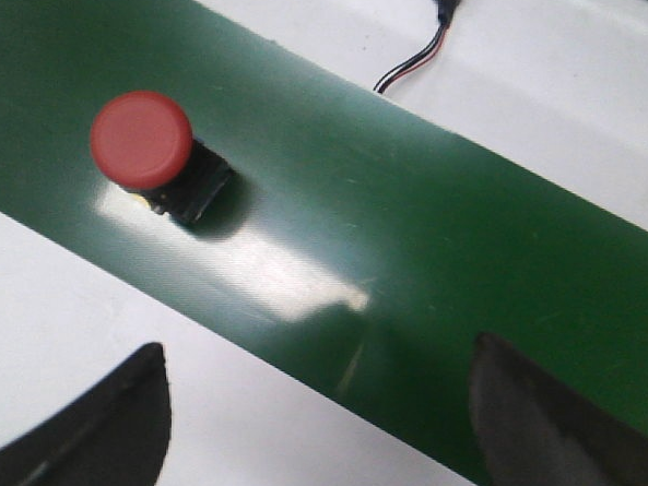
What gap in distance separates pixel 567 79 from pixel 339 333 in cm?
22.7

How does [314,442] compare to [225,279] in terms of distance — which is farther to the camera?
[314,442]

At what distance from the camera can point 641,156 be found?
33.9 centimetres

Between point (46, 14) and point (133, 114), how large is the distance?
14.5 centimetres

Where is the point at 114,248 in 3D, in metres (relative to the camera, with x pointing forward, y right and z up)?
(0.266, -0.104, -0.003)

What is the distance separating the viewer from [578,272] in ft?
0.86

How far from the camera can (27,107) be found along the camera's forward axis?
274 mm

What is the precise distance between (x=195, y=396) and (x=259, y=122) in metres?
0.17

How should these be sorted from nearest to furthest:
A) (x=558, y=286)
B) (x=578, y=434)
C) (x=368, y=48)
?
(x=578, y=434) → (x=558, y=286) → (x=368, y=48)

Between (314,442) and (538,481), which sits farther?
(314,442)

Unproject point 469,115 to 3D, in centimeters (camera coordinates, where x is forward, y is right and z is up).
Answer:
(34.2, 9.2, 8.1)

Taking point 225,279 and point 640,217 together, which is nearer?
point 225,279

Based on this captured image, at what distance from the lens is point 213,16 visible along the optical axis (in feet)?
0.92

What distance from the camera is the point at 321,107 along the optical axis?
10.75 inches

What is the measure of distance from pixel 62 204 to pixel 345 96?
0.499 feet

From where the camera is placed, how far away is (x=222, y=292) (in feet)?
0.86

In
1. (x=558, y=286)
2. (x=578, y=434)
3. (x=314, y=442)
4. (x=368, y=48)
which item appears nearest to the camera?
(x=578, y=434)

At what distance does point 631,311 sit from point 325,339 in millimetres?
146

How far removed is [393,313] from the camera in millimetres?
262

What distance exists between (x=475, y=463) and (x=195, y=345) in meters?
0.17

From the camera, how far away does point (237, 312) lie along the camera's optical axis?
0.26 metres

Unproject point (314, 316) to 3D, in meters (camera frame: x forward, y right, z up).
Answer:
(0.262, -0.005, -0.036)

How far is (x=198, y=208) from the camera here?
236 millimetres
